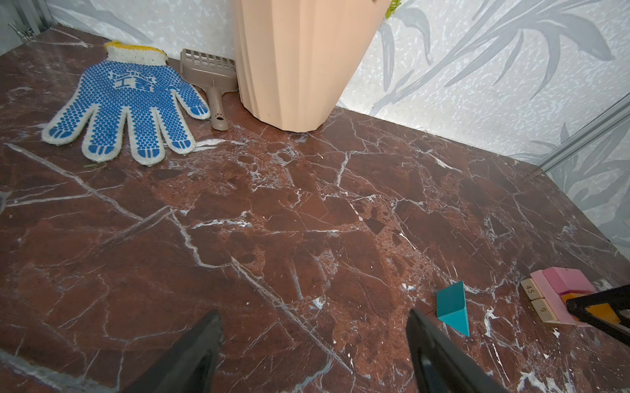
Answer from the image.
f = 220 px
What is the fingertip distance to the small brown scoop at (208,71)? approx 37.0 cm
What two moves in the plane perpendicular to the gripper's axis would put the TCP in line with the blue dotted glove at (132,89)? 23.1 cm left, then 7.5 cm up
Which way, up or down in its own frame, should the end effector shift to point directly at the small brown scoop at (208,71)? up
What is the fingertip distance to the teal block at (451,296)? approx 21.7 cm
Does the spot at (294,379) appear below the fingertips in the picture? yes
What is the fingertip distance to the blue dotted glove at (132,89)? approx 35.1 cm
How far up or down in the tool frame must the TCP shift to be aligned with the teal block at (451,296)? 11.2 cm down
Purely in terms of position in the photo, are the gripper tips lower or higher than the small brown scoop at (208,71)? lower
